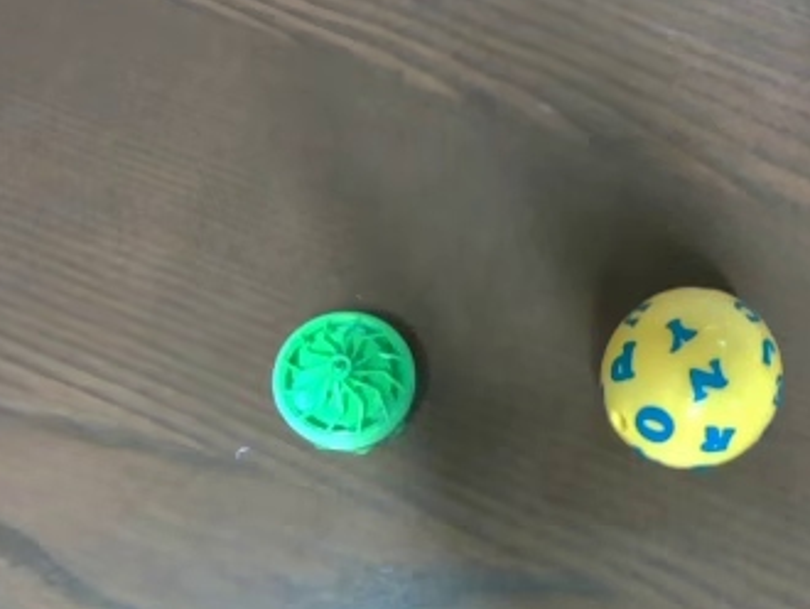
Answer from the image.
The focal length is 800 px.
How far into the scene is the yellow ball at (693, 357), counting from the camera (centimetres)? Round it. 26
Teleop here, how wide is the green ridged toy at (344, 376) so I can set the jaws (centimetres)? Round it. 5
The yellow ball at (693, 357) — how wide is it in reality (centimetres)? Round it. 6
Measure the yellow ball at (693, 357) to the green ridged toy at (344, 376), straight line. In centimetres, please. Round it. 12
